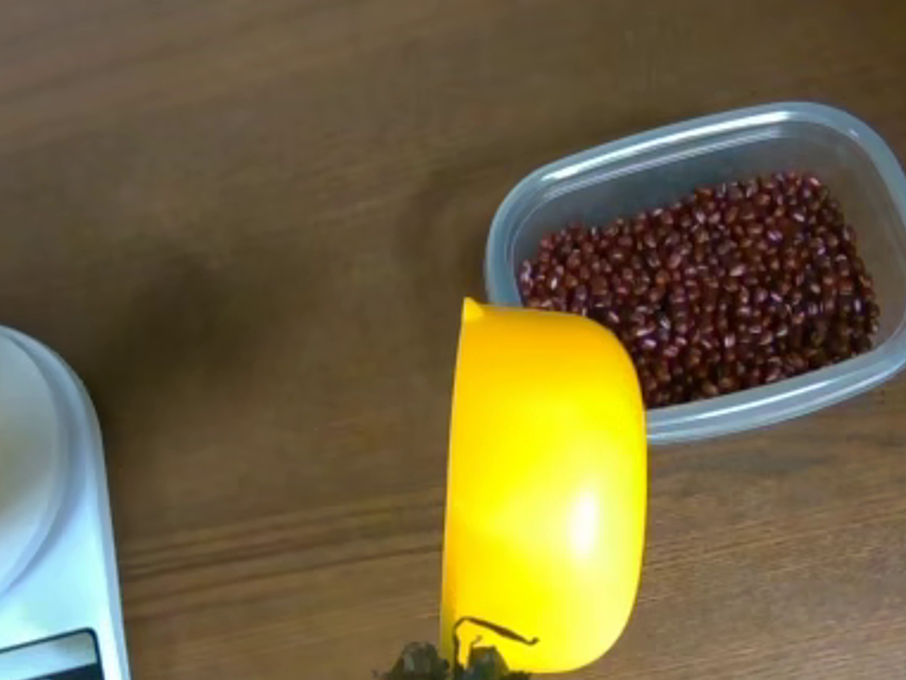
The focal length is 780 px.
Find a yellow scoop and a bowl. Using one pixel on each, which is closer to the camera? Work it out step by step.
Yellow scoop: pixel (548, 412), depth ≈ 10.1 cm
Bowl: pixel (633, 174), depth ≈ 31.3 cm
Compare the depths: 10.1 < 31.3
Answer: yellow scoop
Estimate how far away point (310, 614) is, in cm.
34.2
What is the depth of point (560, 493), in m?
0.099
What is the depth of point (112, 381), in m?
0.384
